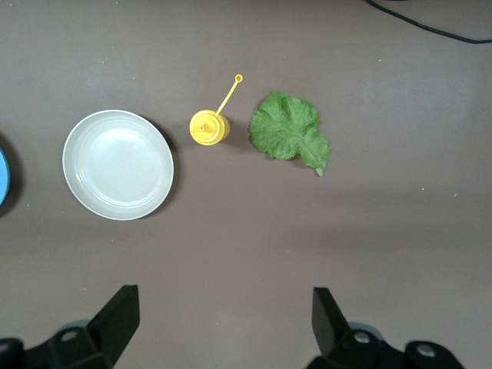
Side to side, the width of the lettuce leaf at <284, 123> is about 14.5 centimetres.
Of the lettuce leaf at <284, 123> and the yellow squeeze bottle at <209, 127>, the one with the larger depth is the lettuce leaf.
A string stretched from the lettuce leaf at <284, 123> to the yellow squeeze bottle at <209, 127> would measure 18.0 centimetres.
